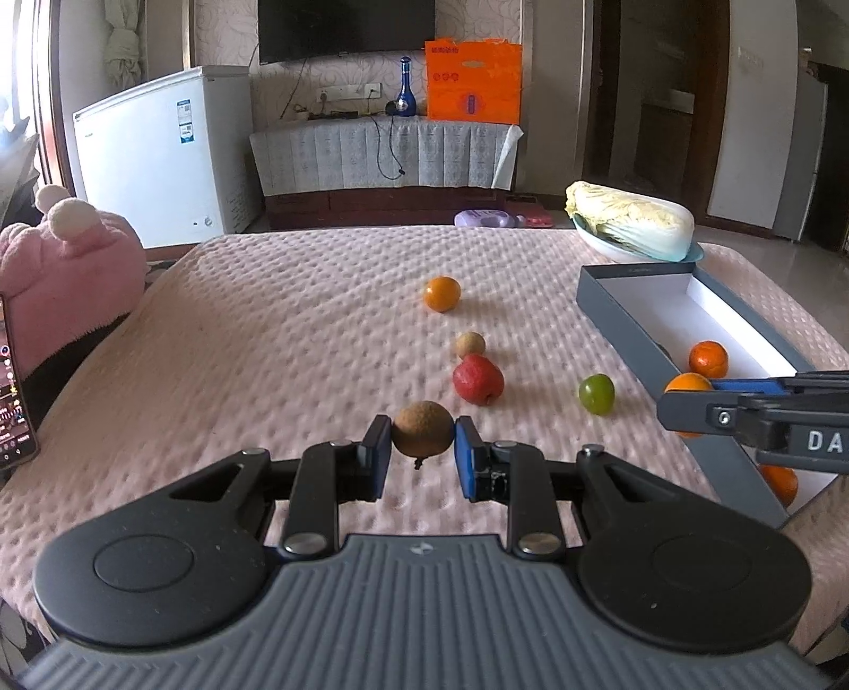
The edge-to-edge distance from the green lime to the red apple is 0.06 m.
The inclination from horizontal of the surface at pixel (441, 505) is 0 degrees.
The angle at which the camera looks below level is 38 degrees.
